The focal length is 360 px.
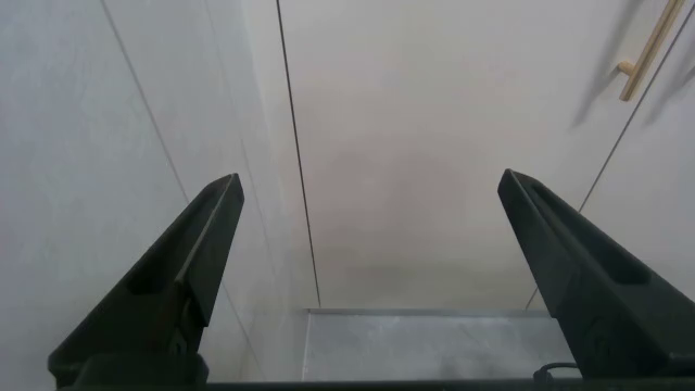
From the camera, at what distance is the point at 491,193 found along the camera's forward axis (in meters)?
0.59

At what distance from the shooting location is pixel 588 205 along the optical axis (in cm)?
61.4
